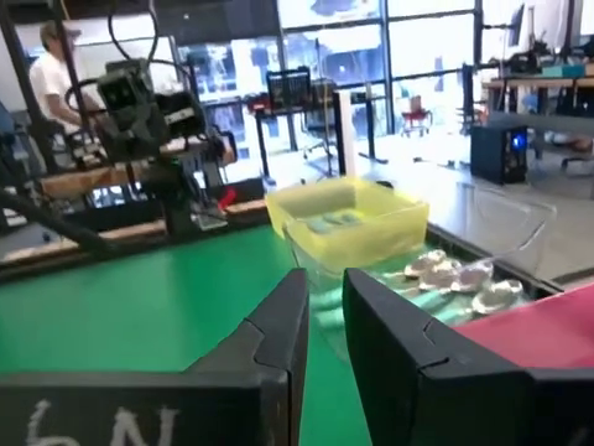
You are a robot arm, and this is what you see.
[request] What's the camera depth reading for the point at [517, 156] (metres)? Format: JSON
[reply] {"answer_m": 3.33}
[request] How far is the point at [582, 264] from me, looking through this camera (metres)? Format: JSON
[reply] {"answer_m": 1.92}
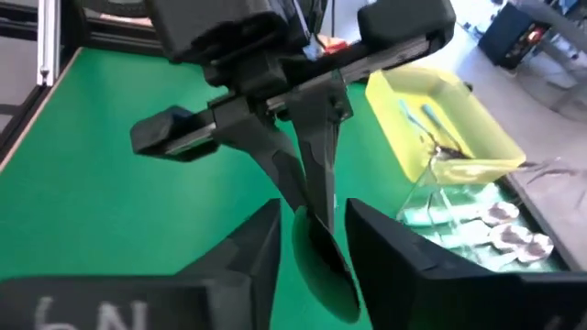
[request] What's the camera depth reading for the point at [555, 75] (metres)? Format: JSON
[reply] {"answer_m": 2.94}
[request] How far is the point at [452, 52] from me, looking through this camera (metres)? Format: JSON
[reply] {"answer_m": 3.00}
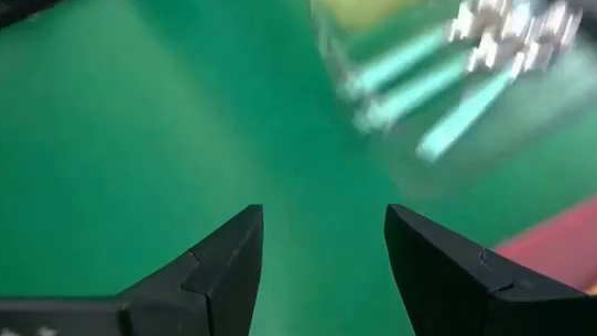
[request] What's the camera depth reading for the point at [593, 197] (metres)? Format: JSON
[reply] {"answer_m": 0.28}
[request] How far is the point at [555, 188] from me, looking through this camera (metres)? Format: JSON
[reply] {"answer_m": 0.29}
